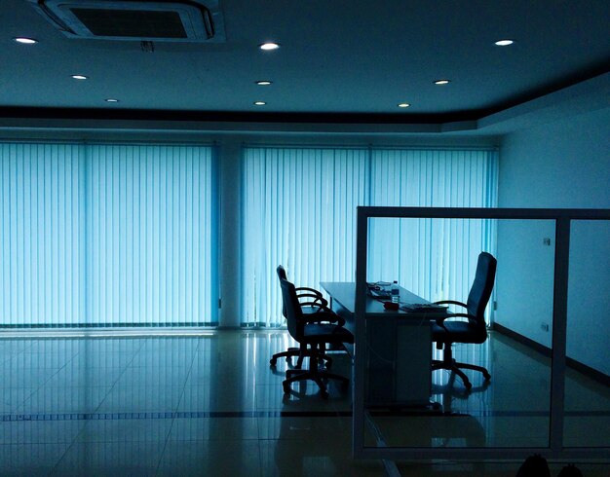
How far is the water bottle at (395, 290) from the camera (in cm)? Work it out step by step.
Opposite edges: (395, 280), (395, 303)
Physical size ~ 22.0 cm
Size in pixels = 303 - 280 = 23 px
Focal length ~ 600 px
Depth = focal length * physical size / size in pixels = 600 * 22.0 / 23 = 573.9 cm
